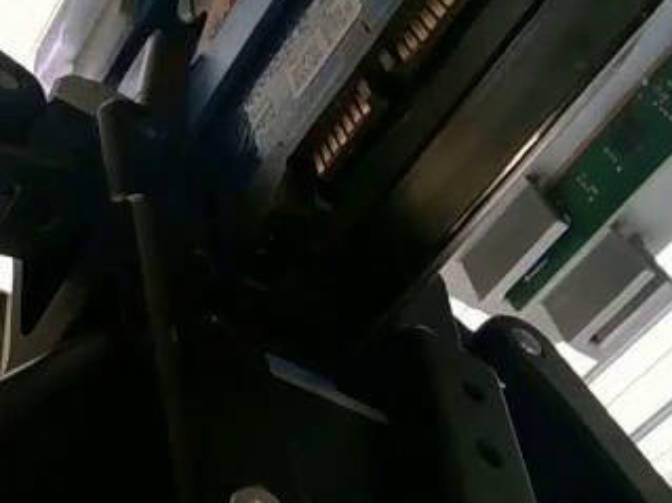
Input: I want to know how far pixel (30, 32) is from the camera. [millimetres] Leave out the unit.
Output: 222
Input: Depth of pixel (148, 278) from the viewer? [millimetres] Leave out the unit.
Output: 82
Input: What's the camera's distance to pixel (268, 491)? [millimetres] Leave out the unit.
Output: 69
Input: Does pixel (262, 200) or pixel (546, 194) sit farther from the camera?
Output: pixel (546, 194)
